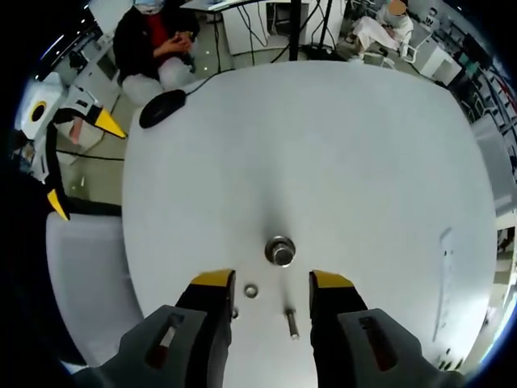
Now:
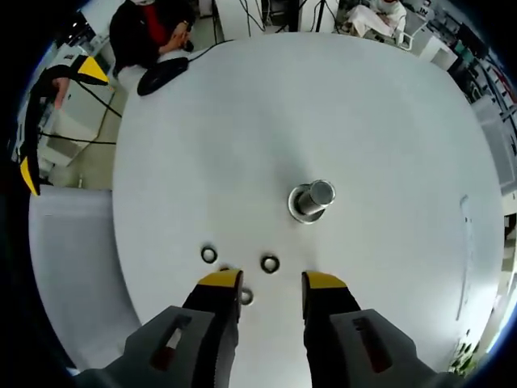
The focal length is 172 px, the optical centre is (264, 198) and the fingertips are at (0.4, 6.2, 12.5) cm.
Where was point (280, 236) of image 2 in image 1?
[259, 272]
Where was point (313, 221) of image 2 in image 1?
[285, 265]
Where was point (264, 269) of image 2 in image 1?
[246, 294]
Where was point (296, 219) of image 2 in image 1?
[271, 262]
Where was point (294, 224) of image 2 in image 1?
[270, 265]
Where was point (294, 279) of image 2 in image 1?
[272, 303]
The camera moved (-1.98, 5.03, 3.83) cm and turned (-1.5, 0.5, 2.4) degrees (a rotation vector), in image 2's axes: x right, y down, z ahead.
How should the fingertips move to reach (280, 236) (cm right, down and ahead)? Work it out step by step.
In image 1: (259, 272)
Lens distortion: too large to triangulate
Depth: about 17.0 cm
Right of the camera = (x - centre x) * depth / focal length = (280 - 264) * 17.0 / 172 = 1.6 cm
Down from the camera = (y - centre y) * depth / focal length = (236 - 198) * 17.0 / 172 = 3.8 cm
Offset = (right, down, depth) - fingertips = (1.6, 3.8, 17.0) - (0.4, 6.2, 12.5) = (1.2, -2.4, 4.5) cm
If I closed now, would that point be between the fingertips? no
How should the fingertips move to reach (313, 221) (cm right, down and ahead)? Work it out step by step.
In image 1: (285, 265)
Lens distortion: too large to triangulate
Depth: about 15.5 cm
Right of the camera: about 4.6 cm
Down from the camera: about 2.2 cm
Offset = (right, down, depth) - fingertips = (4.6, 2.2, 15.5) - (0.4, 6.2, 12.5) = (4.2, -4.0, 3.0) cm
If I closed now, would that point be between the fingertips? no
